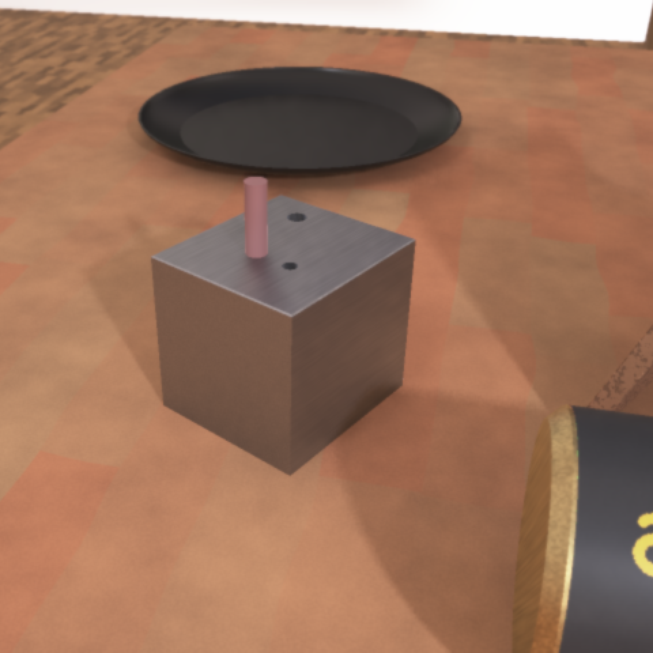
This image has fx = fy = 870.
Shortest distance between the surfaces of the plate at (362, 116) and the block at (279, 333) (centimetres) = 15
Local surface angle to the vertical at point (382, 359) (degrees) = 0
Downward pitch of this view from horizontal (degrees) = 32
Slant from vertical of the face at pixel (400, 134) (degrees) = 90
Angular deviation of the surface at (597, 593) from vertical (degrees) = 31
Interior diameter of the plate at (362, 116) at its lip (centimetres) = 21
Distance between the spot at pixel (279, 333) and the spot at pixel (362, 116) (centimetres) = 38
